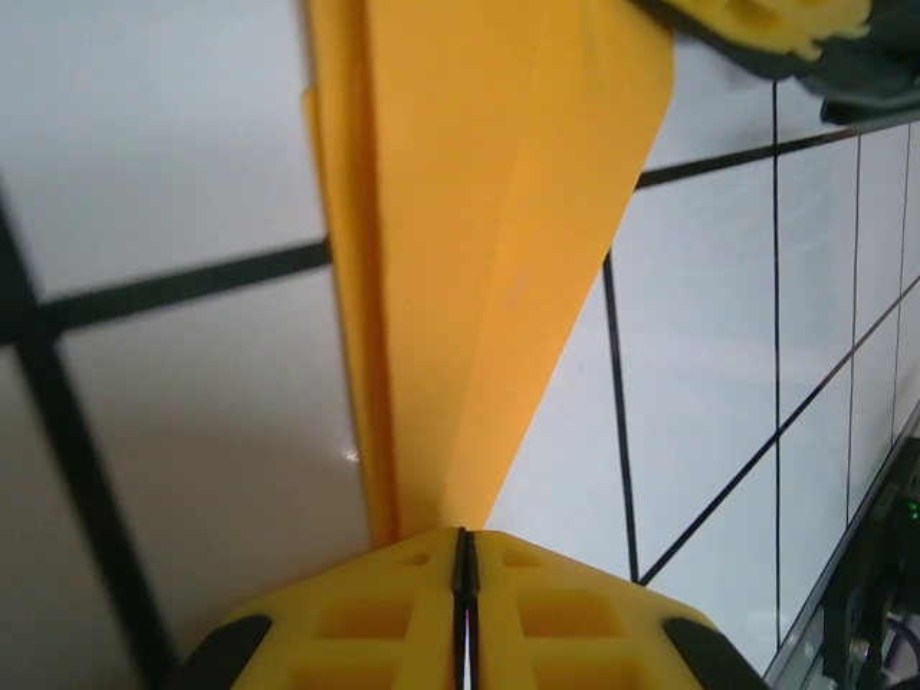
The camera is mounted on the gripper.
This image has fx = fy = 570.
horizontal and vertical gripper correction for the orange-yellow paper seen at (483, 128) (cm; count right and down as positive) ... 0.3, -6.3
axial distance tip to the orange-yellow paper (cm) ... 3.0
